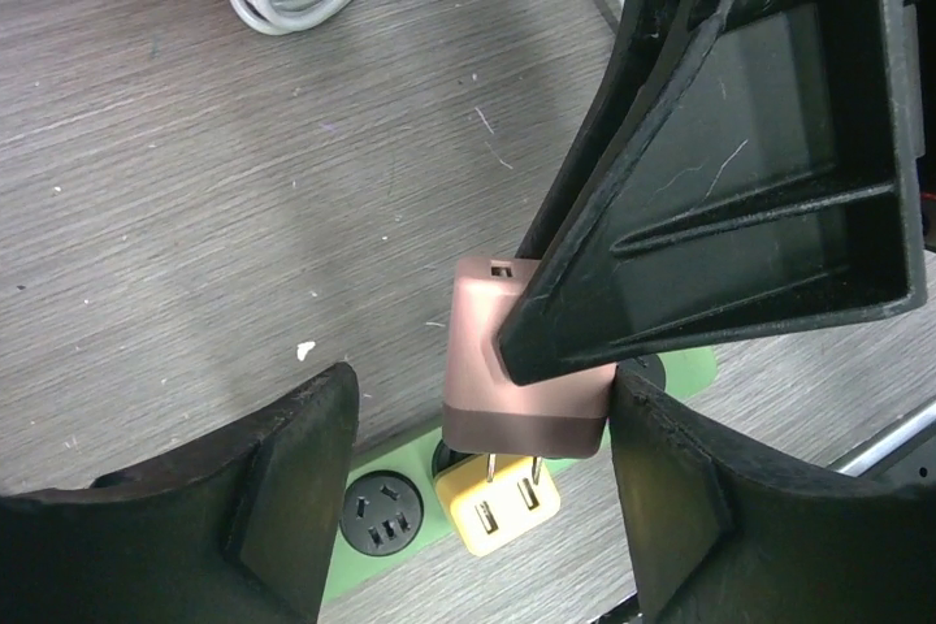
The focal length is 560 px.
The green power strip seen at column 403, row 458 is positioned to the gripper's left.
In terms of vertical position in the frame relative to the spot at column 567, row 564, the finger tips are further up.
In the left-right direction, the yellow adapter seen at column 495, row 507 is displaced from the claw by 0.5 cm right.
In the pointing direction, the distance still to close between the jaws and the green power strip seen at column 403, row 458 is 2.9 cm.
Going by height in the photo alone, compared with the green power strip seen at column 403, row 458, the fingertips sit higher.
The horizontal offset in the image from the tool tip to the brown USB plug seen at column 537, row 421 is 1.4 cm right.
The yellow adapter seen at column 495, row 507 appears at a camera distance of 20.9 cm.
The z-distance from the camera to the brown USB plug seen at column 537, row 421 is 13.4 cm.
